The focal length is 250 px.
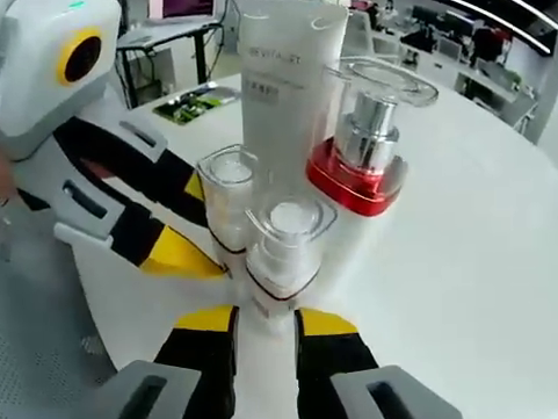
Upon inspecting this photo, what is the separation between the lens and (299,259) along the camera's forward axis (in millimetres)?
88

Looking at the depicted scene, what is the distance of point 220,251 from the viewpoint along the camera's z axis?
129 millimetres

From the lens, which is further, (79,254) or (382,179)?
(79,254)

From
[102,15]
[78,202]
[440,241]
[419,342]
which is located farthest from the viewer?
[440,241]

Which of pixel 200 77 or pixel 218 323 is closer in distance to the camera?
pixel 218 323

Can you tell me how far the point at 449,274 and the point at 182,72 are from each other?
6.599 feet

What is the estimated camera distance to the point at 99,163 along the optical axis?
12.0cm

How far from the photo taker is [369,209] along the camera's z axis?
0.283 ft

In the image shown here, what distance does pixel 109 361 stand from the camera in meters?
0.131

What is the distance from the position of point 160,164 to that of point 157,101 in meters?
0.402

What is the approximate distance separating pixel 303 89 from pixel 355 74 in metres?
0.028

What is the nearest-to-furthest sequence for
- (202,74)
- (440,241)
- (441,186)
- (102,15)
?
(102,15)
(440,241)
(441,186)
(202,74)

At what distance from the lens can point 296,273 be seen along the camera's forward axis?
95 mm

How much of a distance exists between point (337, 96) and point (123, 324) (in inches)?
8.38

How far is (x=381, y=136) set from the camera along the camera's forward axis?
0.077 metres

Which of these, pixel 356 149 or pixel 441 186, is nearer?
pixel 356 149

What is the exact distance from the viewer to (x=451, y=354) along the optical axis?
0.480 feet

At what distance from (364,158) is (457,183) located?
0.331m

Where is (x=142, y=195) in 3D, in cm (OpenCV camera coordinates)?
(-15.7, -1.4, 25.1)

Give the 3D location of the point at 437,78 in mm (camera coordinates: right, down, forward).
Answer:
(1440, -1138, 1622)

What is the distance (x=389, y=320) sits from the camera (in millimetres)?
174

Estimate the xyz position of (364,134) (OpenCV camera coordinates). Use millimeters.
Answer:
(30, -26, 78)

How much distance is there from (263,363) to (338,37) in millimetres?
192
